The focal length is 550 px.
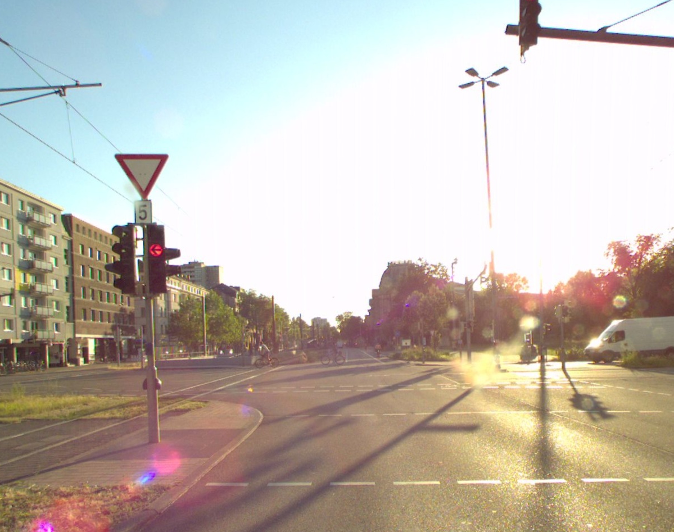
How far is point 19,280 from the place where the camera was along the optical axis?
211ft

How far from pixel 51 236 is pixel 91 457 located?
72.8 m

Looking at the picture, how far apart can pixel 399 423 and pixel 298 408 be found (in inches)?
132

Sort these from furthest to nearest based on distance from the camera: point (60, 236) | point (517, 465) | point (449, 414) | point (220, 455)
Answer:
point (60, 236), point (449, 414), point (220, 455), point (517, 465)

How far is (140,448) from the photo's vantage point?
8143 millimetres

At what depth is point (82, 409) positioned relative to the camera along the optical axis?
14.1m

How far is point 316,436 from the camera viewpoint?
29.3ft

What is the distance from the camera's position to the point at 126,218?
31.9 ft

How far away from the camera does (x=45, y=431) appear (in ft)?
34.5

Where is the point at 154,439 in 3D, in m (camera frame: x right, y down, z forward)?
(-2.95, 2.80, 8.59)

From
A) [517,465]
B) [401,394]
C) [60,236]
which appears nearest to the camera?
[517,465]

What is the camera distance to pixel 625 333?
34.1 m

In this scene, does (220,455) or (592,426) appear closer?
(220,455)

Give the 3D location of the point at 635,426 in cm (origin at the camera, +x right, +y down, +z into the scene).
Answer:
(526, 280, 922)

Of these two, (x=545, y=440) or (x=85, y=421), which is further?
(x=85, y=421)

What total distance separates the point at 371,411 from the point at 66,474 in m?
6.94

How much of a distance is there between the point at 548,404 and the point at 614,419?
2683mm

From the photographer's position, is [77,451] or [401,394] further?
[401,394]

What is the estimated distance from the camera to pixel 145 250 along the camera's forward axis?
8.96m

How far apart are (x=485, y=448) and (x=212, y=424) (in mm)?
5455

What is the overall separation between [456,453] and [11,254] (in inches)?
2672

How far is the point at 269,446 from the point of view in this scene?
807cm

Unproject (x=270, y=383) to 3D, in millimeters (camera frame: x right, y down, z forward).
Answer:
(-2680, 4743, 21510)
